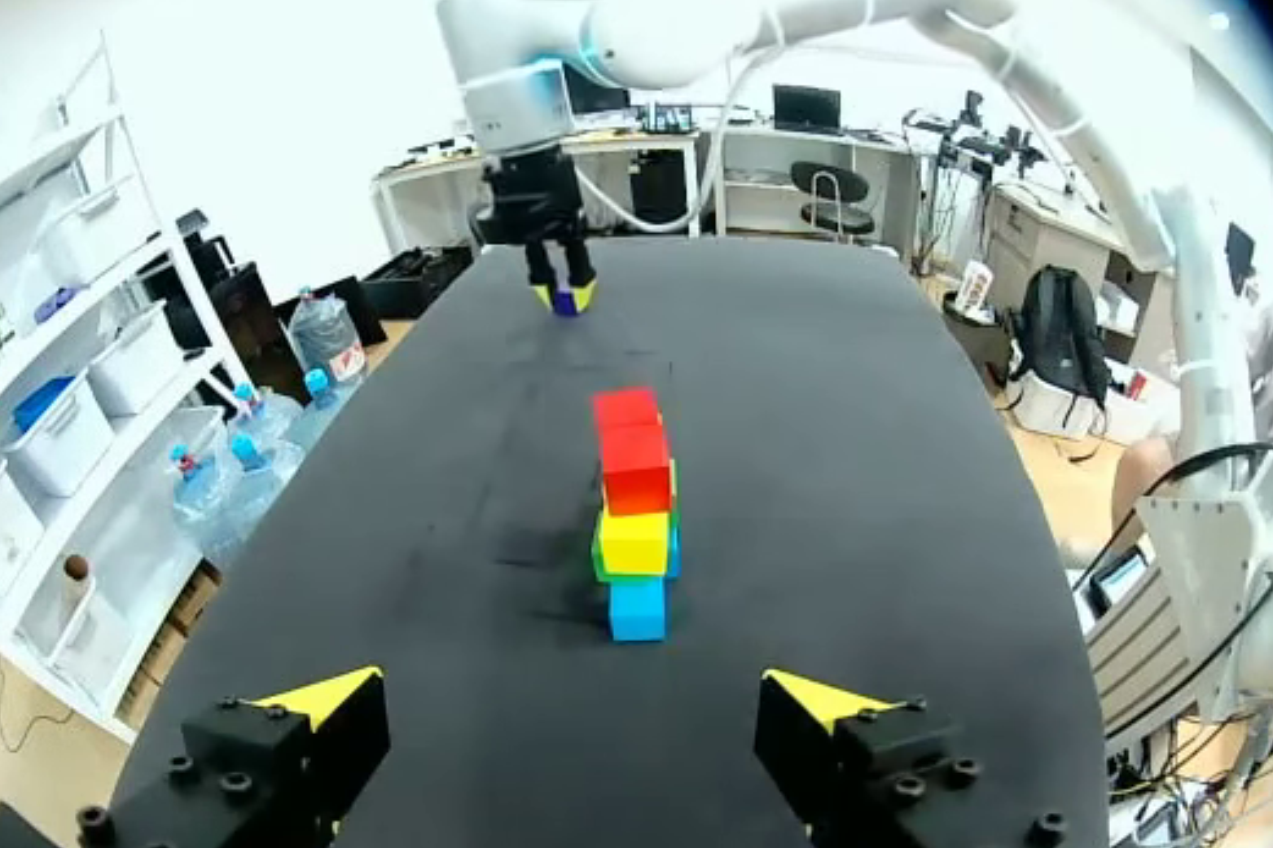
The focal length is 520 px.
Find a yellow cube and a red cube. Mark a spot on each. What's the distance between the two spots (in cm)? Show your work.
Yellow cube: pixel (634, 541), depth ≈ 24.0 cm
Red cube: pixel (634, 453), depth ≈ 23.2 cm
Offset in the image plane ≈ 4.1 cm
Depth offset = 24.0 − 23.2 = 0.8 cm
Distance = √(offset in the image plane² + depth offset²) = √(4.1² + 0.8²) = 4.2 cm
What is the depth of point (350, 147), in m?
2.223
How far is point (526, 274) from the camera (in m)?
0.710
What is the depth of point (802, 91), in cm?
183.6
